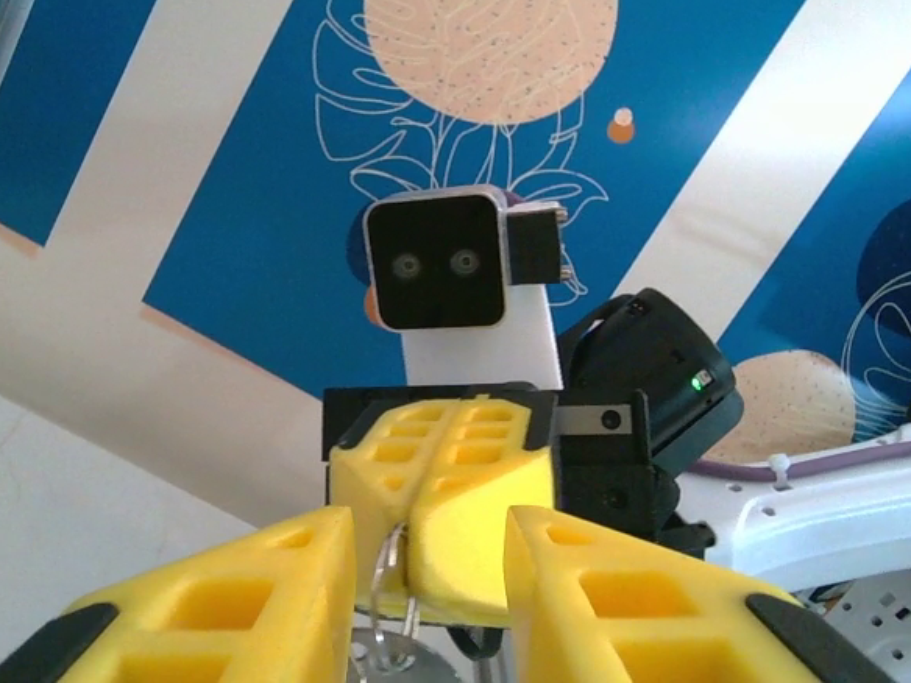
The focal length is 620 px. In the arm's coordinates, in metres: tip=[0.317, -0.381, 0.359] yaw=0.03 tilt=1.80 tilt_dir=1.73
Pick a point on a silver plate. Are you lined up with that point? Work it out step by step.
Silver plate: at (411, 652)
Going straight down, the gripper lands at: (370, 635)
Offset right in the image ≈ 0.008 m
Offset up in the image ≈ 0.001 m
Image right, in the arm's axes = (cos(yaw), sin(yaw)) = (cos(0.03), sin(0.03)) = (1.000, 0.030)
Image up, in the arm's axes = (-sin(yaw), cos(yaw)) = (-0.030, 1.000)
Move = offset right · image right + offset up · image up = 0.008 · (1.000, 0.030) + 0.001 · (-0.030, 1.000) = (0.008, 0.001) m
New position = tip + move = (0.317, -0.381) + (0.008, 0.001) = (0.325, -0.380) m
Length of the move = √(0.008² + 0.001²) = 0.008 m
Lined up (within 0.02 m)? 0.008 < 0.02, so yes
